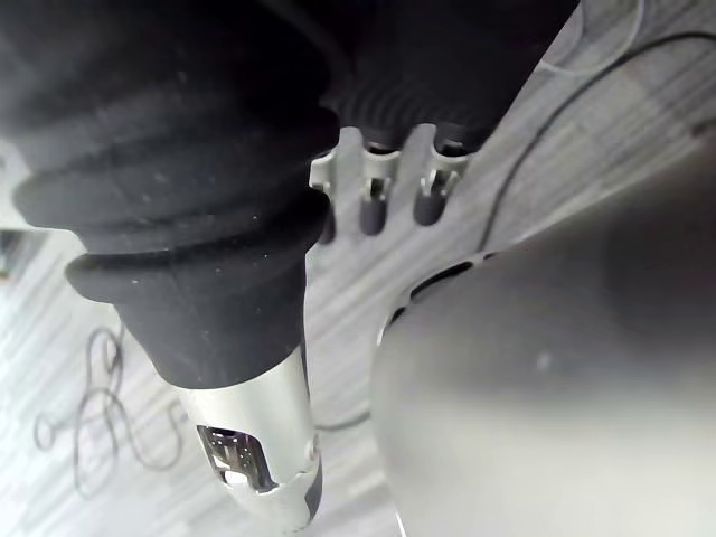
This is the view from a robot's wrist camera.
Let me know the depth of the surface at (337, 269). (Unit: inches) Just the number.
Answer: 28.1
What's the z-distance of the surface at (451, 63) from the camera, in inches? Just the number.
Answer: 3.2
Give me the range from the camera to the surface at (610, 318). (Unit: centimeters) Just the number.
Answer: 12.9
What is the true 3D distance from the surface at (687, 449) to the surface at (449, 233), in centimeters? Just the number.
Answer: 55.1
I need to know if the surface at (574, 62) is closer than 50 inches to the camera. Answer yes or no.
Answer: yes
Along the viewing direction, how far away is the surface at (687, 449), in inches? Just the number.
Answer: 3.9
